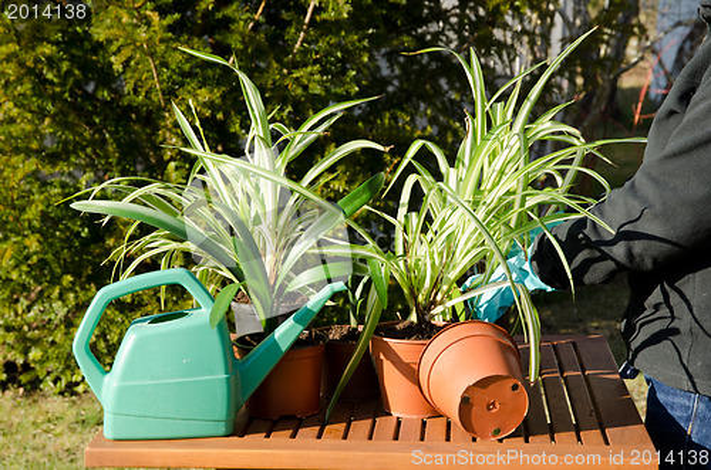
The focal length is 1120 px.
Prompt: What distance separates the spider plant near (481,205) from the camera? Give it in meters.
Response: 1.521 meters.

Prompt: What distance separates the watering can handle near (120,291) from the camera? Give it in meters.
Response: 1.416 meters.

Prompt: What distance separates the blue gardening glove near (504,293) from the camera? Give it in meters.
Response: 1.635 meters.

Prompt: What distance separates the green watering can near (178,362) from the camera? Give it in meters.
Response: 1.395 meters.

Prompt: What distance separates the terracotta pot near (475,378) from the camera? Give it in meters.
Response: 1.393 meters.

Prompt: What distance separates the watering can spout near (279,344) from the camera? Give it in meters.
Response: 1.450 meters.

